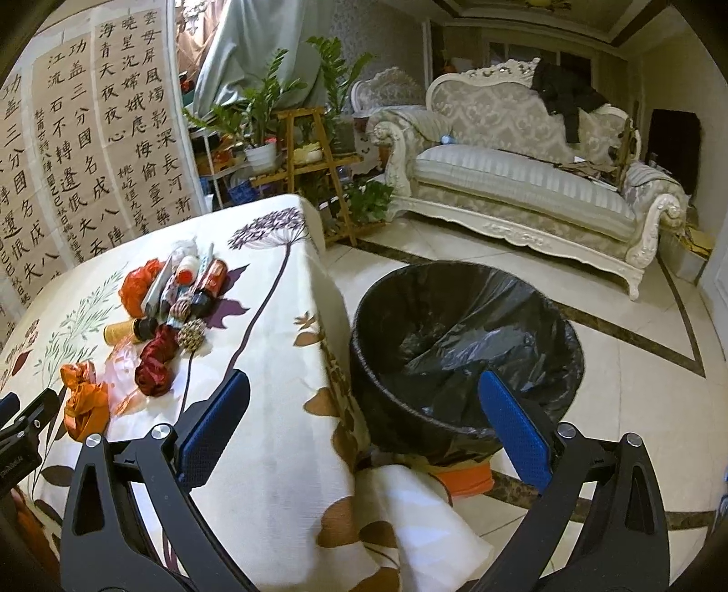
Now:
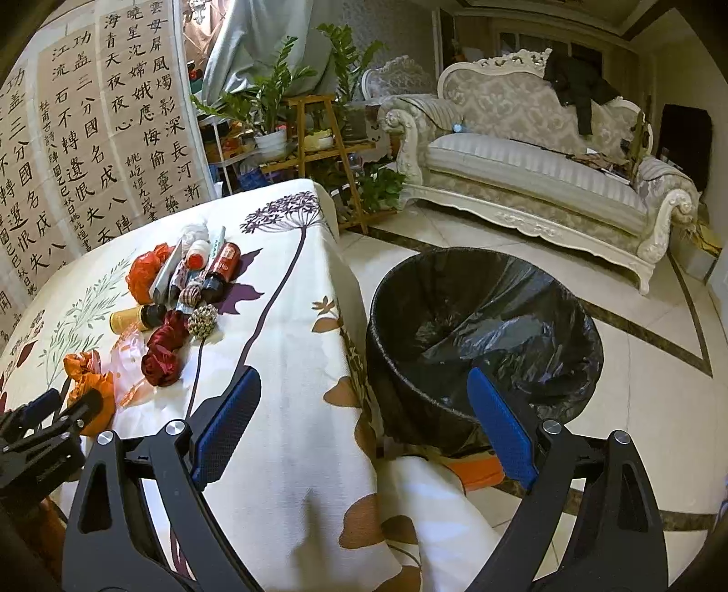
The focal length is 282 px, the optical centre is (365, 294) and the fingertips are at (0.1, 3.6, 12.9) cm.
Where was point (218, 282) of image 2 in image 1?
[206, 297]
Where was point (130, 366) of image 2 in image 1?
[124, 377]
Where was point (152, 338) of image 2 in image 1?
[144, 350]
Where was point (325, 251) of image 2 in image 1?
[308, 267]
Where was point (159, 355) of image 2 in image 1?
[151, 367]
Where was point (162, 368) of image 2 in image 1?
[154, 379]
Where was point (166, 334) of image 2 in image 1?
[157, 347]
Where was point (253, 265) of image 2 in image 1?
[240, 281]
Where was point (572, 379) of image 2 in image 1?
[552, 388]
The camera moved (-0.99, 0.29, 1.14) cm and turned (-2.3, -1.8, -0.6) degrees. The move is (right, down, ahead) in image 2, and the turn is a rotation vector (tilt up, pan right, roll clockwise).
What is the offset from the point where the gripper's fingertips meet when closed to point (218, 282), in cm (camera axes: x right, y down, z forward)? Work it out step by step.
Same point in image 1: (206, 297)
Lens distortion: too large to triangulate
Estimated depth: about 23.3 cm
Right of the camera: about -13.4 cm
Down from the camera: about -1.1 cm
From the fingertips = (right, down, depth) - fingertips = (-13.4, -1.1, 23.3) - (0.1, 3.6, 12.9) = (-13.5, -4.7, 10.4) cm
Between the fingers? no
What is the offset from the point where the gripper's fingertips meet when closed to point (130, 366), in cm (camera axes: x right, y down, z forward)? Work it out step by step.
Same point in image 1: (124, 377)
Lens distortion: too large to triangulate
Estimated depth: about 16.0 cm
Right of the camera: about -18.7 cm
Down from the camera: about 5.8 cm
From the fingertips = (right, down, depth) - fingertips = (-18.7, 5.8, 16.0) - (0.1, 3.6, 12.9) = (-18.8, 2.2, 3.1) cm
Between the fingers? no
